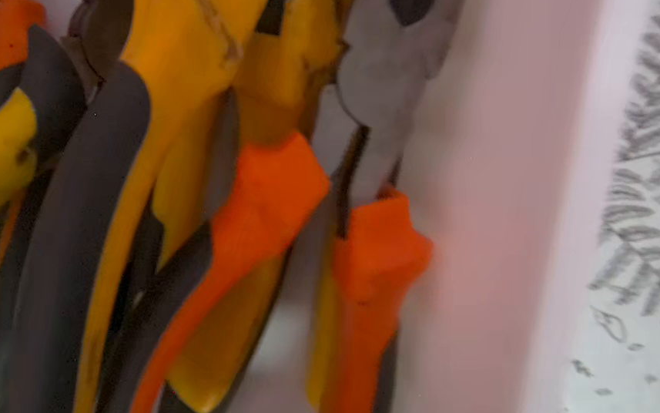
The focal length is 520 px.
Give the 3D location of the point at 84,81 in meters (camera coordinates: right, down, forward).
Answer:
(-0.050, -0.024, 0.098)

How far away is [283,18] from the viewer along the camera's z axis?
89 mm

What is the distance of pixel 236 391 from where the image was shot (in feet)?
0.40

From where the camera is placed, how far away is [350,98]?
0.303 ft

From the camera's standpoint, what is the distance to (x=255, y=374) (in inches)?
5.18

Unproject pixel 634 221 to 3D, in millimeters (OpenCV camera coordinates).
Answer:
(69, 3, 131)

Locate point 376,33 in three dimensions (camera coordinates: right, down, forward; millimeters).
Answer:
(7, -29, 92)

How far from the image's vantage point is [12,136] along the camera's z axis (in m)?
0.09

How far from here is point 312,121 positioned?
0.10 m

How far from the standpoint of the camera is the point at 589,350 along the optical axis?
0.448ft

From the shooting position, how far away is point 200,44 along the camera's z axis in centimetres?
8.0

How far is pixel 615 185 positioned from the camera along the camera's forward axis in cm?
12.9
